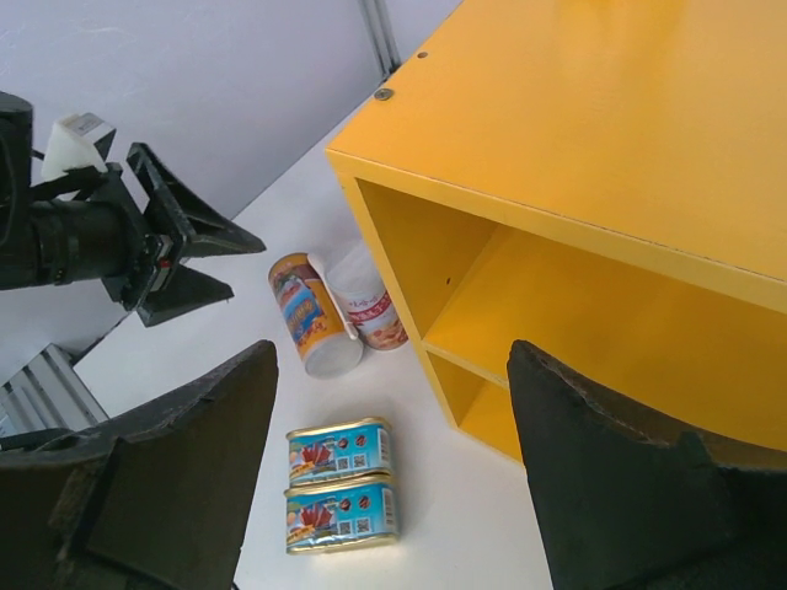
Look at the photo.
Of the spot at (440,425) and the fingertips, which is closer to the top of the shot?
The fingertips
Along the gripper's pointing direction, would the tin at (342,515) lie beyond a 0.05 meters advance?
No
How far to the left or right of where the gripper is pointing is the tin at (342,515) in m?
left 0.044
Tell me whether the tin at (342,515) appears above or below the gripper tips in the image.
Below
